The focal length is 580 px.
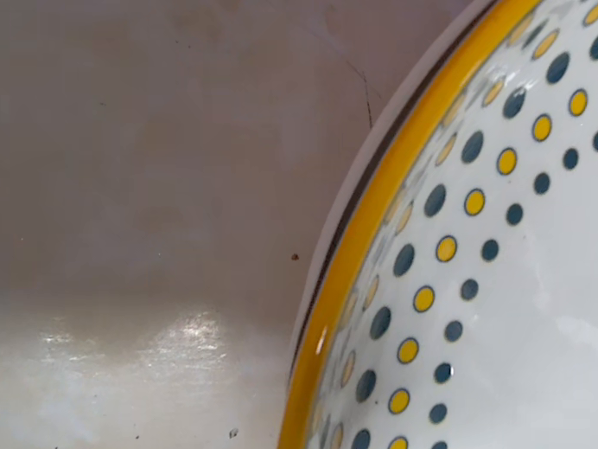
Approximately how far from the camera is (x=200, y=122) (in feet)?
0.456

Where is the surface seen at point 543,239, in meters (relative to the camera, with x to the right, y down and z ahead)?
(0.063, 0.003, 0.142)

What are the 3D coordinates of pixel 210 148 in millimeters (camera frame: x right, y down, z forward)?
(-20, -17, 141)

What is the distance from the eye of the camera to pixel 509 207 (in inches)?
5.42

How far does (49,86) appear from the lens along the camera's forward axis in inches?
5.17

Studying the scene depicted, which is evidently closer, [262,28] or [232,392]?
[262,28]

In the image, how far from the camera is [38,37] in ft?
0.421

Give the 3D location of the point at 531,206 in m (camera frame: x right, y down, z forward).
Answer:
(0.058, -0.004, 0.138)

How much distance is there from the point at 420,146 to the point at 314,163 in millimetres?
65

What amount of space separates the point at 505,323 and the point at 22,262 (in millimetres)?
117

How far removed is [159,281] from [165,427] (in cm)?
3.8

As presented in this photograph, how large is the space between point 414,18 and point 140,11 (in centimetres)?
6.3

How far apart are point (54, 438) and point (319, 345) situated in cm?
9.6

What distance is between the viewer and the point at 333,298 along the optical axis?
83mm

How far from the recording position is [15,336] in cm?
14.2

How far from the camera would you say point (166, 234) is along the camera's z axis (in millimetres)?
144

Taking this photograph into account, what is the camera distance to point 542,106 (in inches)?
5.15

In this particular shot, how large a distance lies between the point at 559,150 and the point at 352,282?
80 millimetres

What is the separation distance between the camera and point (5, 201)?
135 millimetres
